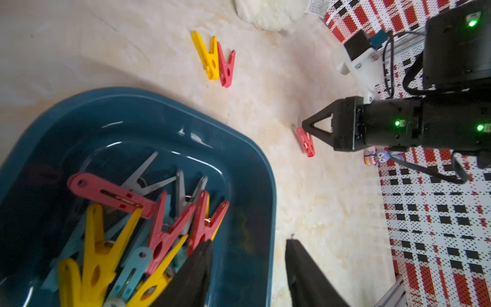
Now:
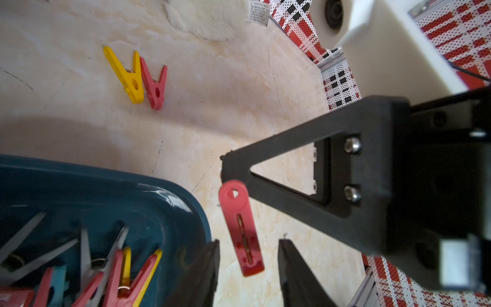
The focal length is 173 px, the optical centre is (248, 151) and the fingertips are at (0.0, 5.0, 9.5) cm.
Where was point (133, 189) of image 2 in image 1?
[221, 142]
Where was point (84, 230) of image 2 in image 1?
[181, 172]
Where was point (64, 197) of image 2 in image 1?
[169, 144]
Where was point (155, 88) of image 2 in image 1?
[227, 68]
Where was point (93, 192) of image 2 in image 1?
[190, 142]
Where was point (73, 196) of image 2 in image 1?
[174, 145]
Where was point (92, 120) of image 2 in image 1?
[183, 89]
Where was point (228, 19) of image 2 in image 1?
[289, 10]
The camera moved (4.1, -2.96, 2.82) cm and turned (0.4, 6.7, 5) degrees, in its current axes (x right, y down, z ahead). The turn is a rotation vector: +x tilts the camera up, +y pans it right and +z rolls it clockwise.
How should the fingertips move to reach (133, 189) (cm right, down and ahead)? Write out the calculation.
Same point in image 1: (221, 142)
Lens distortion: small
Without the rotation = (221, 142) rotated by (-0.4, -6.7, -5) degrees = (199, 146)
Parallax in x = 199 − 133 = 66 px
Pixels from centre = 199 − 248 = -49 px
Depth = (focal length × move right − pixels from centre × move ahead) ÷ parallax = (173 × 4.1 − (-49) × 2.82) ÷ 66 = (709.3 − (-138.18)) ÷ 66 = 847.48 ÷ 66 = 12.8 cm
Right of the camera ≈ -8.6 cm
Down from the camera ≈ 2.6 cm
From the fingertips = (right, down, depth) − fingertips = (-8.6, 2.6, 12.8) − (0.0, 5.0, 9.5) = (-8.6, -2.4, 3.3) cm
Between the fingers? no
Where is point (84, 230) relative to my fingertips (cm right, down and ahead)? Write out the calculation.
Same point in image 1: (181, 172)
Lens distortion: small
Without the rotation = (181, 172) rotated by (-0.4, -6.7, -5) degrees = (159, 181)
Parallax in x = 159 − 84 = 75 px
Pixels from centre = 159 − 248 = -89 px
Depth = (focal length × move right − pixels from centre × move ahead) ÷ parallax = (173 × 4.1 − (-89) × 2.82) ÷ 75 = (709.3 − (-250.98)) ÷ 75 = 960.28 ÷ 75 = 12.8 cm
Right of the camera ≈ -12.2 cm
Down from the camera ≈ 5.5 cm
From the fingertips = (right, down, depth) − fingertips = (-12.2, 5.5, 12.8) − (0.0, 5.0, 9.5) = (-12.2, 0.5, 3.3) cm
Between the fingers? no
